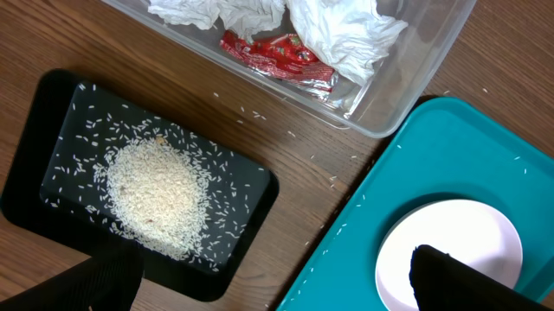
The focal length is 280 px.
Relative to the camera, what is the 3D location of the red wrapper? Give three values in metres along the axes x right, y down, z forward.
(0.003, -0.103, 0.291)
